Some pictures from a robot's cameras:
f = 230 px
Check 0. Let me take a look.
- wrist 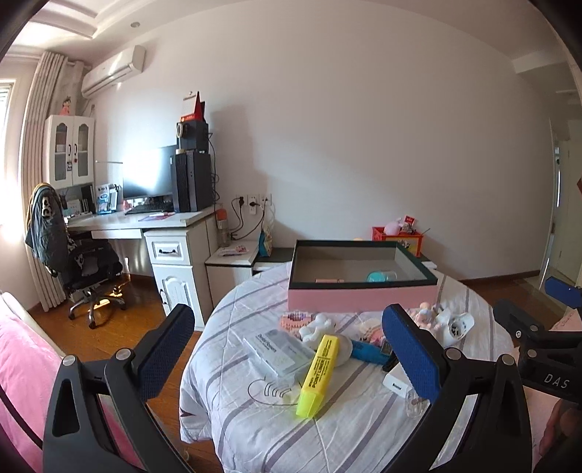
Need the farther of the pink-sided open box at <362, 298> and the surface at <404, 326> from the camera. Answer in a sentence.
My answer is the pink-sided open box at <362, 298>.

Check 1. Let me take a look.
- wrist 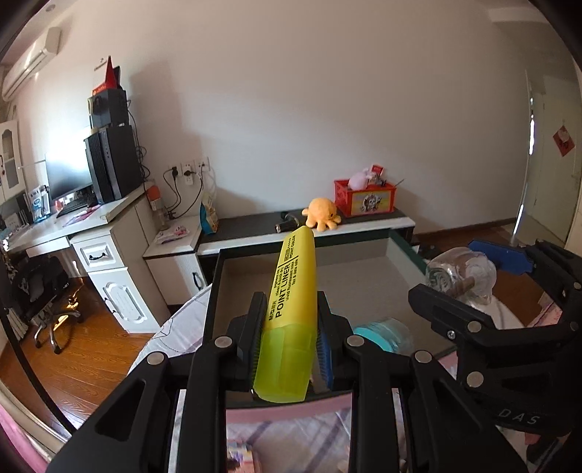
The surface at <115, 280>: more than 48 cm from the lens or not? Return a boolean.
true

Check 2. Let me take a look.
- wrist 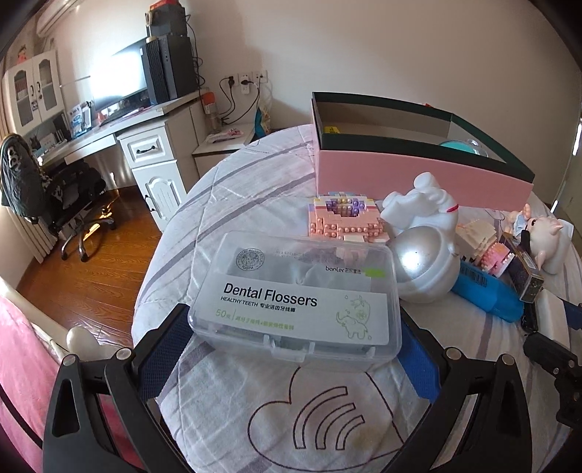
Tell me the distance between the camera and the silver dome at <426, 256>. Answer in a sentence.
I'd say 9.6 cm.

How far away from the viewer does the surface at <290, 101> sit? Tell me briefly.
Roughly 119.0 cm.

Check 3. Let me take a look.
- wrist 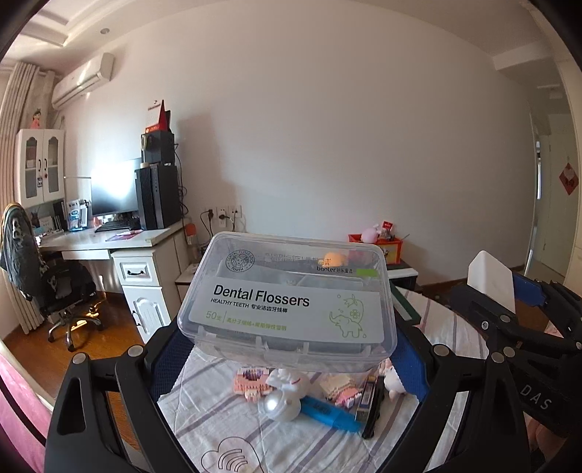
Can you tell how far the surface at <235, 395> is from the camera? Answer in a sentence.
The camera is 24.2 cm from the surface at <235, 395>.

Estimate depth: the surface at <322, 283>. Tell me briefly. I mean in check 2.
Roughly 9.1 cm.

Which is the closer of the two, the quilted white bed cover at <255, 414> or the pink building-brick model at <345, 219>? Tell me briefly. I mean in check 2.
the quilted white bed cover

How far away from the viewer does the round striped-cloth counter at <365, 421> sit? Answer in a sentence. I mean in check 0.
The round striped-cloth counter at <365, 421> sits about 16.8 cm away.

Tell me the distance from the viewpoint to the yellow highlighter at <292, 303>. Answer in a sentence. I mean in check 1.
It's roughly 9.4 cm from the lens.

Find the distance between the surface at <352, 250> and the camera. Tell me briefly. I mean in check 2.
Looks like 10.3 cm.

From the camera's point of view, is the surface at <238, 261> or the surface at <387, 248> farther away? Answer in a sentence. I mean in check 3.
The surface at <387, 248> is deeper.

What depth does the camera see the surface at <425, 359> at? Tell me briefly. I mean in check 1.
Somewhere near 6.1 cm.

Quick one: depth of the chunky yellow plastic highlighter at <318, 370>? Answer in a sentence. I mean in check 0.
I'd say 21.7 cm.

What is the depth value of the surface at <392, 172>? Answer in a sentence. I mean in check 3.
That's 149.3 cm.

